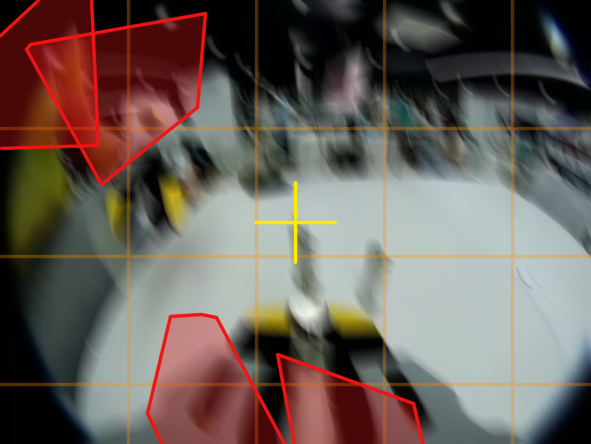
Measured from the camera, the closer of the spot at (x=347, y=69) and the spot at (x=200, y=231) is the spot at (x=200, y=231).
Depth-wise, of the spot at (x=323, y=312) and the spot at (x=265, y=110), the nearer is the spot at (x=323, y=312).
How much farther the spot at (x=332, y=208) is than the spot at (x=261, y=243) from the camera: 3 inches.
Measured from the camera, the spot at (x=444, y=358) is 4 inches away.
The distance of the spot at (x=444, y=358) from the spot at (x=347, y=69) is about 34 inches.
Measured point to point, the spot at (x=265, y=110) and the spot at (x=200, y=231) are 228 inches apart.
